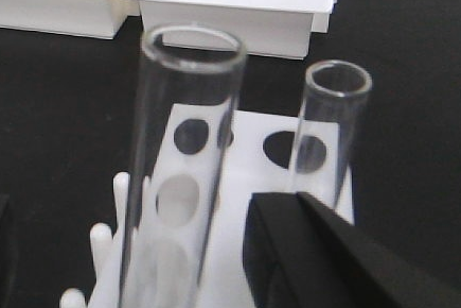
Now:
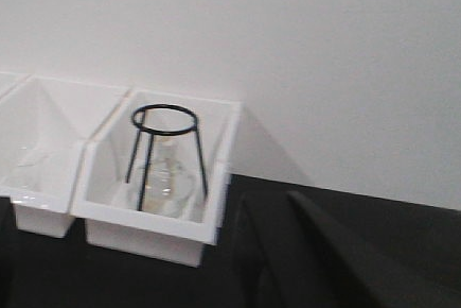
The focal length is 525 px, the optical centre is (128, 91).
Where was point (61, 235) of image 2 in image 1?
[110, 34]
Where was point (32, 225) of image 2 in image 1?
[69, 23]
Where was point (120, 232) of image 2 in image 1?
[189, 19]
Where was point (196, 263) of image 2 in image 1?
[303, 55]
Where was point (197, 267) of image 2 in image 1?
[304, 59]
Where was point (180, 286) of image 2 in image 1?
[279, 82]
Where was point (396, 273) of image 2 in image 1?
on the gripper
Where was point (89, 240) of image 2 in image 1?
[148, 36]
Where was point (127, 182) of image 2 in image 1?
out of view
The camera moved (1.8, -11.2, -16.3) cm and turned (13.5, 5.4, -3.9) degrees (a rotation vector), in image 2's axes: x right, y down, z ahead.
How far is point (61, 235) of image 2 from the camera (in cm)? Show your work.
Match in image 1: (110, 34)
Lens distortion: small
Without the rotation = (110, 34) rotated by (-13.5, -5.4, 3.9) degrees = (60, 156)
Disparity in y = 156 - 235 = -79 px
Pixels from centre = 156 - 91 = 65 px
Depth = (focal length * move down - pixels from centre * move ahead) / disparity = (525 * (-11.2) - 65 * (-16.3)) / (-79) = (-5880 - (-1059.5)) / (-79) = -4820.5 / (-79) = 61.0 cm
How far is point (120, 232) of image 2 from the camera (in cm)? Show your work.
Match in image 1: (189, 19)
Lens distortion: small
Without the rotation = (189, 19) rotated by (-13.5, -5.4, 3.9) degrees = (139, 146)
Disparity in y = 146 - 232 = -86 px
Pixels from centre = 146 - 91 = 55 px
Depth = (focal length * move down - pixels from centre * move ahead) / disparity = (525 * (-11.2) - 55 * (-16.3)) / (-86) = (-5880 - (-896.5)) / (-86) = -4983.5 / (-86) = 57.9 cm
